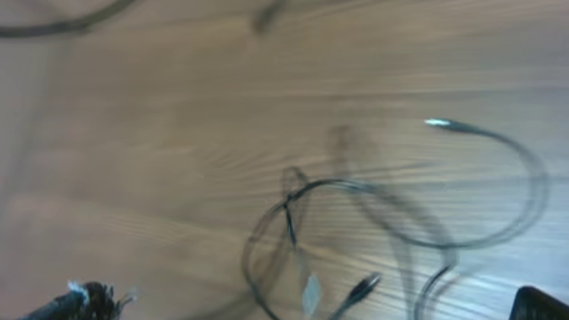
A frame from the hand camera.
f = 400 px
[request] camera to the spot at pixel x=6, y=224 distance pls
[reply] About 85.5cm from the camera.
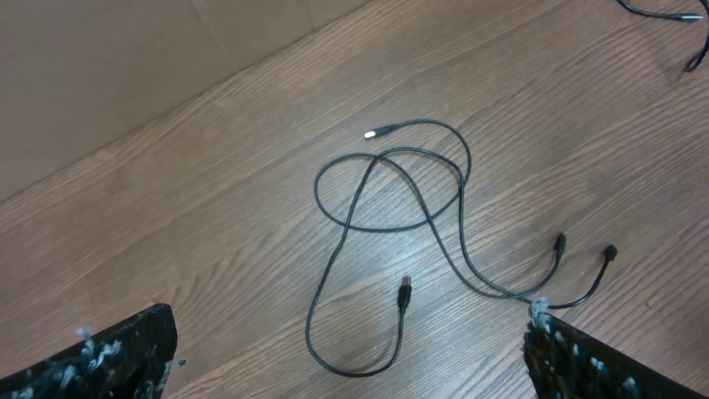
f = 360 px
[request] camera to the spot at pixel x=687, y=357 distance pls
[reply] About 43.9cm from the camera.
